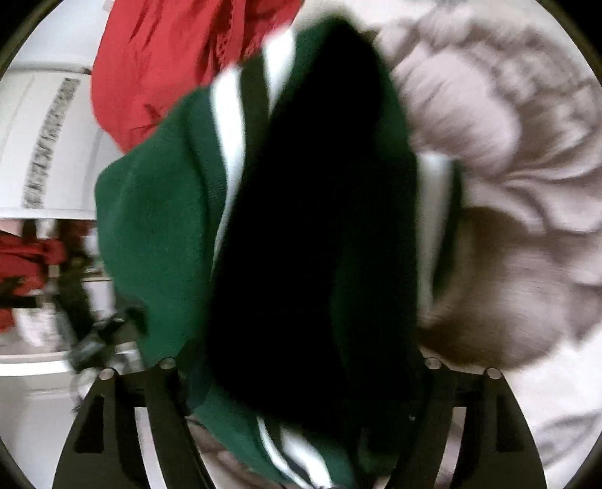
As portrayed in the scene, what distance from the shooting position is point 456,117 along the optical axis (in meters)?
0.075

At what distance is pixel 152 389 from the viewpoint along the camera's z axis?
6.1cm

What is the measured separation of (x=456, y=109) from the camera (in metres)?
0.073

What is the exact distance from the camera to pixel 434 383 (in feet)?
0.215

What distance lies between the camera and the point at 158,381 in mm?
67

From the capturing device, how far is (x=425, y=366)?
7.6 cm

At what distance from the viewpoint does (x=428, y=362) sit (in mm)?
78
